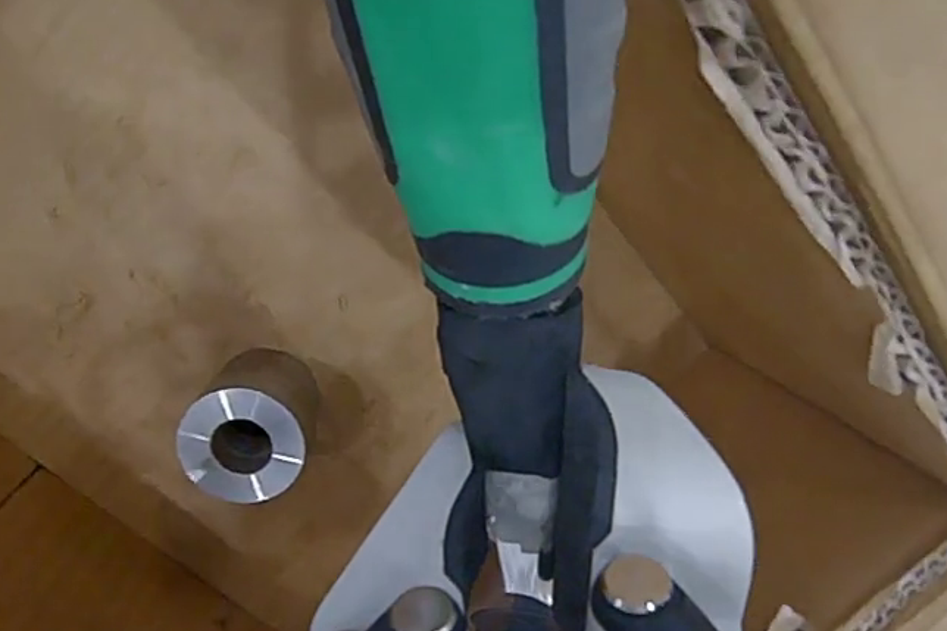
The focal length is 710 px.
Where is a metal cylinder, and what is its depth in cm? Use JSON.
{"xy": [241, 439], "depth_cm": 24.3}
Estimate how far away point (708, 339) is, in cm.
29.5
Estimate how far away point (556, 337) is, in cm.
9.0
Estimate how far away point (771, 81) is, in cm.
11.1
